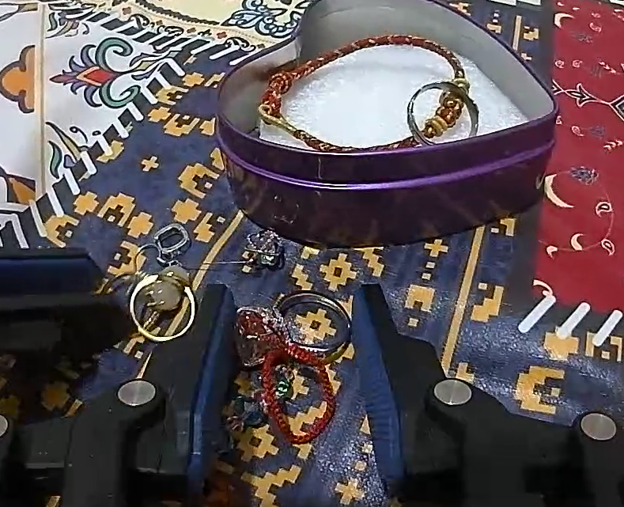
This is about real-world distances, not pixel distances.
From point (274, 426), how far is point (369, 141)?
8.0cm

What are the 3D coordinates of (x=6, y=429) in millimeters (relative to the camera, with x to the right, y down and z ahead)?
(-49, 31, 66)

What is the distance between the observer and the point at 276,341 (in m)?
0.125

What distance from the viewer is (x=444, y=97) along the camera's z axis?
0.455 ft

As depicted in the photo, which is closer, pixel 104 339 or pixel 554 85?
pixel 104 339

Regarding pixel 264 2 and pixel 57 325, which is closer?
pixel 57 325

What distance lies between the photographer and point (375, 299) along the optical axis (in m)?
0.114

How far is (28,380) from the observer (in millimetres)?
115

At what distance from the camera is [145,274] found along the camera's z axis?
0.138 metres

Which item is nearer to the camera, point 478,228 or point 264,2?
point 478,228

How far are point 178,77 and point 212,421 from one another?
0.505 ft

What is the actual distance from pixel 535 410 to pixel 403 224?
6.1 cm

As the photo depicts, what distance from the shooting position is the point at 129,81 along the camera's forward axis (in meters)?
0.190

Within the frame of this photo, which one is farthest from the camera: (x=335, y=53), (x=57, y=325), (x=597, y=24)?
(x=597, y=24)

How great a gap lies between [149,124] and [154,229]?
0.051m

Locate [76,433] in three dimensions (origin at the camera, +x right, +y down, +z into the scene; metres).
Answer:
(-0.037, 0.030, 0.068)

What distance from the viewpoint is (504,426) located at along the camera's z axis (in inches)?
2.91

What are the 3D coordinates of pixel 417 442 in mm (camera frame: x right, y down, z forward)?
(17, 32, 76)

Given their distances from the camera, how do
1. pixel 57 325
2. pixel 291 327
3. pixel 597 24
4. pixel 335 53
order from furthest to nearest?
pixel 597 24
pixel 335 53
pixel 291 327
pixel 57 325

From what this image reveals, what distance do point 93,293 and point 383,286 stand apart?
76 millimetres

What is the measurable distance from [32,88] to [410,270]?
16.5 centimetres

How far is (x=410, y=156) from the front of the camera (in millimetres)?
117

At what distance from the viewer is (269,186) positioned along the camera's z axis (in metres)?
0.131
